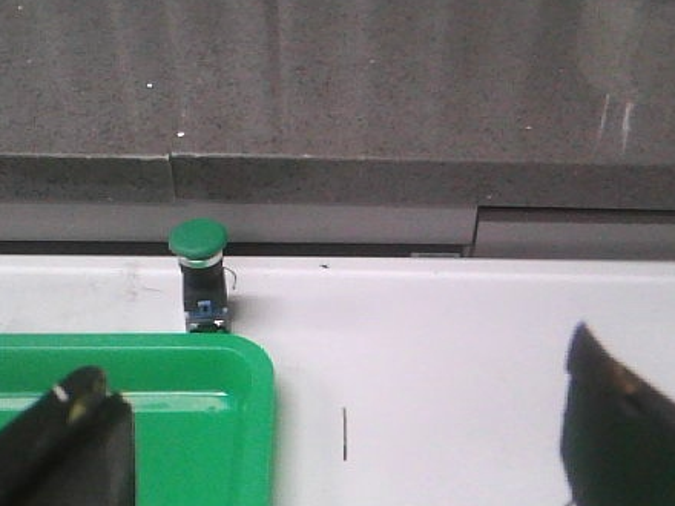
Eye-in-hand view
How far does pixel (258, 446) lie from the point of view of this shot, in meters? 0.42 m
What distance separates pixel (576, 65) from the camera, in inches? 26 in
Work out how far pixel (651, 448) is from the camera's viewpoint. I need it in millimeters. 88 mm
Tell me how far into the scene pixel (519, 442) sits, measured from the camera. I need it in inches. 18 in
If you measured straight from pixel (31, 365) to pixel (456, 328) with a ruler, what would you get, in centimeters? 28 cm
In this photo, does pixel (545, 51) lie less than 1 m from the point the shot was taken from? Yes
